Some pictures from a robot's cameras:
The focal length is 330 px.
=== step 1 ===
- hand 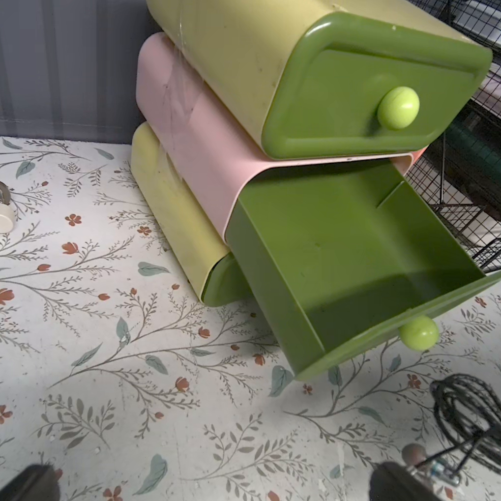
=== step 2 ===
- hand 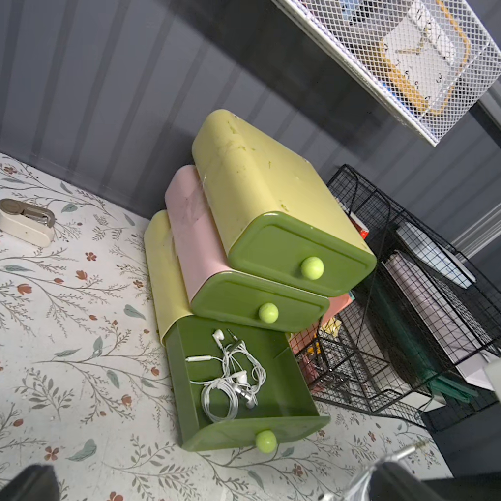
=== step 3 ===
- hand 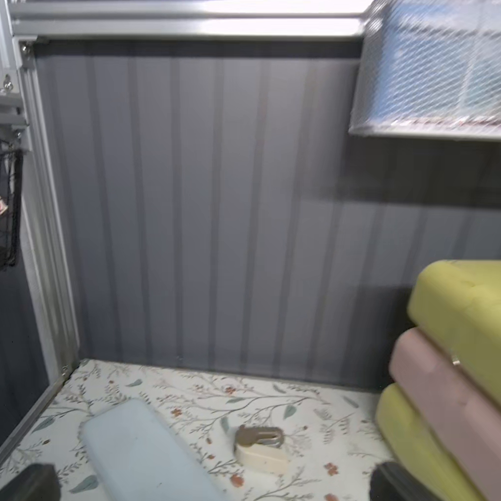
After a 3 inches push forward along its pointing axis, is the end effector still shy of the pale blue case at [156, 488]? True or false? true
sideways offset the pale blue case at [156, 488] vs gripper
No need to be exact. 2 inches left
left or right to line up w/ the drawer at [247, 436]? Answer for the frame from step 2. right
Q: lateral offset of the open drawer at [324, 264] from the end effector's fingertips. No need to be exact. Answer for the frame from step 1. 4 inches right
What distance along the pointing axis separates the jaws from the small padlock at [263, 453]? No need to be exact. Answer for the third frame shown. 8 inches
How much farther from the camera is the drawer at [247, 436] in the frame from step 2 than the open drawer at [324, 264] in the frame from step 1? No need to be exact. 3 inches
